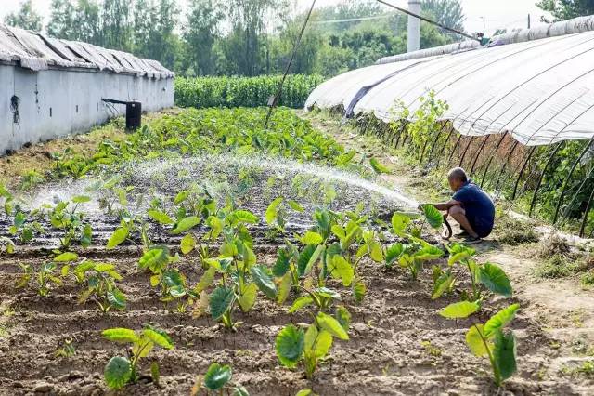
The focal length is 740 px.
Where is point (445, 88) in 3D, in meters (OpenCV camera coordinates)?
(2.74, -2.00, 13.61)

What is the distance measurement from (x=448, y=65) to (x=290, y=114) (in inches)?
254

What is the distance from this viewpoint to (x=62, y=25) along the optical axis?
7294cm

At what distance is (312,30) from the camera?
53.8 m

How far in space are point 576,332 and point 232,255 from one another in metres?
2.16

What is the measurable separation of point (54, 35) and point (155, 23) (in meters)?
11.5

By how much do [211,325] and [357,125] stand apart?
50.4 feet

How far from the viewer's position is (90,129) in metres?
19.3

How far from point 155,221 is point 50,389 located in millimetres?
3901

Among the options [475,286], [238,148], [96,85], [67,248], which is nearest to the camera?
[475,286]

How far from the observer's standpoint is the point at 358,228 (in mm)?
5293

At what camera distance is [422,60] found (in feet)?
72.3

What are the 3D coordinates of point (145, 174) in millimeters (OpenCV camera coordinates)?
(-2147, -335, 10484)

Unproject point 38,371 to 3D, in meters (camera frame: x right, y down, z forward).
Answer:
(-1.38, 0.92, 3.96)

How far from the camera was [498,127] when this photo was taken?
9367mm

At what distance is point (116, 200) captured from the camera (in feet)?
28.6

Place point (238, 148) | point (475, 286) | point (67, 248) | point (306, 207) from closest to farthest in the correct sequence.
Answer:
point (475, 286) → point (67, 248) → point (306, 207) → point (238, 148)

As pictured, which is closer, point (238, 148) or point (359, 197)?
point (359, 197)

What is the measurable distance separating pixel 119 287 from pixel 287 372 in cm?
197

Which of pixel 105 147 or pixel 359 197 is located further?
pixel 105 147

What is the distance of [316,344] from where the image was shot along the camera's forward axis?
147 inches

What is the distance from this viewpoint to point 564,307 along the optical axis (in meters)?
4.97
